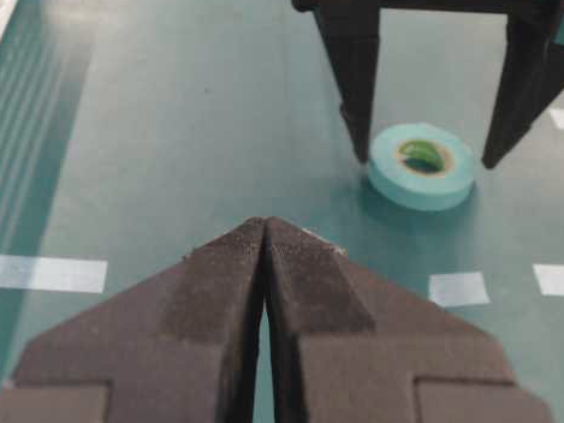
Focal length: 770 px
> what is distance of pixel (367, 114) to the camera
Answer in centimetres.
33.9 centimetres.
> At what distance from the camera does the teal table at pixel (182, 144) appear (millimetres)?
392 millimetres.
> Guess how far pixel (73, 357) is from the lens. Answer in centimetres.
7.6 centimetres.
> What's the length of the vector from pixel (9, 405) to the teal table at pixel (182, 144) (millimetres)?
327 millimetres.
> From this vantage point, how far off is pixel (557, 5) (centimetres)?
31.7 centimetres.
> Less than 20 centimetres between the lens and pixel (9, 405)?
Yes.
